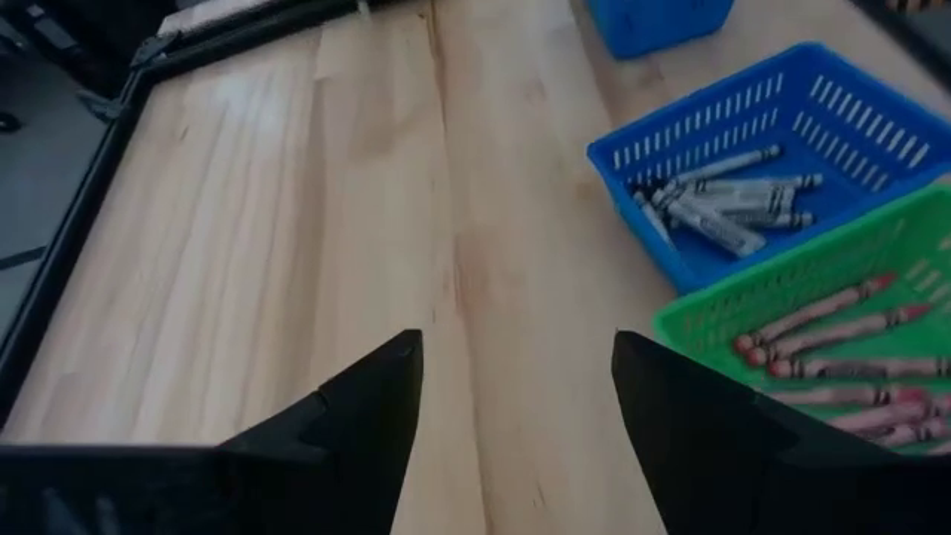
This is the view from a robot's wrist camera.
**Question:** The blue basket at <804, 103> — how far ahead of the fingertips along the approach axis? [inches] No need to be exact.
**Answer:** About 9 in.

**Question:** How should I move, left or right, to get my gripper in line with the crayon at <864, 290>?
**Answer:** right

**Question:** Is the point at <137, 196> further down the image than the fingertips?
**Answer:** No.

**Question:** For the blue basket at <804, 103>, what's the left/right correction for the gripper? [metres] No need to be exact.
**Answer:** 0.19 m to the right to line up with the blue basket at <804, 103>.

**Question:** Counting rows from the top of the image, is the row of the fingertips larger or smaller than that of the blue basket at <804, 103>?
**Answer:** The row number is larger for the fingertips.

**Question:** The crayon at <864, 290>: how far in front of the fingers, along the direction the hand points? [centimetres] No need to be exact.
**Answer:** Around 13 cm forward.

